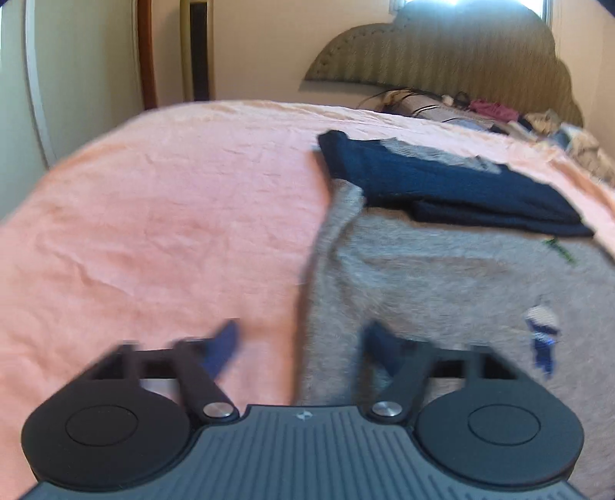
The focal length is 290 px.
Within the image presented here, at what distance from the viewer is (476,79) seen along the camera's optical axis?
107.7 centimetres

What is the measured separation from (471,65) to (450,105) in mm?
399

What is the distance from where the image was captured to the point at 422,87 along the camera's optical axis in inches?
44.77

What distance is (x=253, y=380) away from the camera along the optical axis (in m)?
0.13

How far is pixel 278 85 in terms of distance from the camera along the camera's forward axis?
1135 millimetres

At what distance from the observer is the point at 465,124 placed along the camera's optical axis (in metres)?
0.74

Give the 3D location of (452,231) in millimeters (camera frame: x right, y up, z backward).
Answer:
(135, 22, -232)

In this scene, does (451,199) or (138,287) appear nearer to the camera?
(138,287)

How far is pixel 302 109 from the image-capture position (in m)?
0.54

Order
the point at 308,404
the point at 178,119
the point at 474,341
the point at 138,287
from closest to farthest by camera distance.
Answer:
the point at 308,404 → the point at 474,341 → the point at 138,287 → the point at 178,119

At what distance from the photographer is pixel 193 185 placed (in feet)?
0.90

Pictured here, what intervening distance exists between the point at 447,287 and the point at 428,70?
1.38 metres

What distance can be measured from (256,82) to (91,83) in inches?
28.30

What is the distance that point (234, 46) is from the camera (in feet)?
3.26

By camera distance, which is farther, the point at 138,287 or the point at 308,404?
the point at 138,287

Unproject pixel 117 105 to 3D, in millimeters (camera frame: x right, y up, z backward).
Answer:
(-759, 619, -885)

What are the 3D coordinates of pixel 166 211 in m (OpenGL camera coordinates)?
(-0.122, 0.040, -0.236)

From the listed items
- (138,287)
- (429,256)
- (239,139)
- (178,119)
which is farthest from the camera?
(178,119)

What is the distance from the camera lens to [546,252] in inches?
8.50

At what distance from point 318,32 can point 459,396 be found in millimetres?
1366

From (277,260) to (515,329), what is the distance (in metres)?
0.17

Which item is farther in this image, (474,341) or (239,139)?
(239,139)
